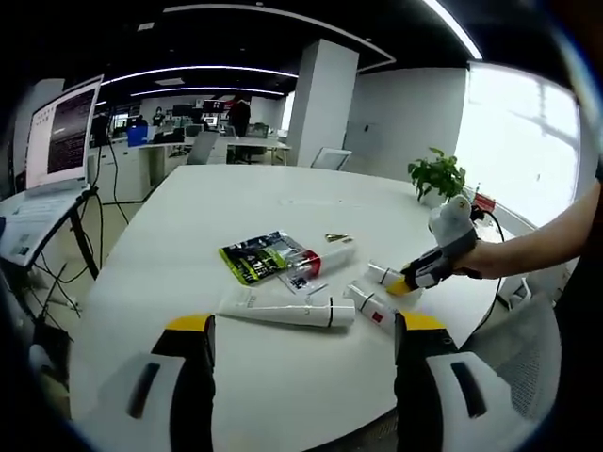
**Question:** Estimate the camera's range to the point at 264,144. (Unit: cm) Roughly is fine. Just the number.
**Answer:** 244

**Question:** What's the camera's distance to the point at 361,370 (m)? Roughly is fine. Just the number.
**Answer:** 0.19

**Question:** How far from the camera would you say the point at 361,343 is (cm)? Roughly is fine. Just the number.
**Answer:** 23

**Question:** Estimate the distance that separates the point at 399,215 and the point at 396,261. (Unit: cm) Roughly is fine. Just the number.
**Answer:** 38

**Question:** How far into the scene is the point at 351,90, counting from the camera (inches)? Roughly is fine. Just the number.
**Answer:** 103

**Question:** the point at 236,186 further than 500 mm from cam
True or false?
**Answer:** True.

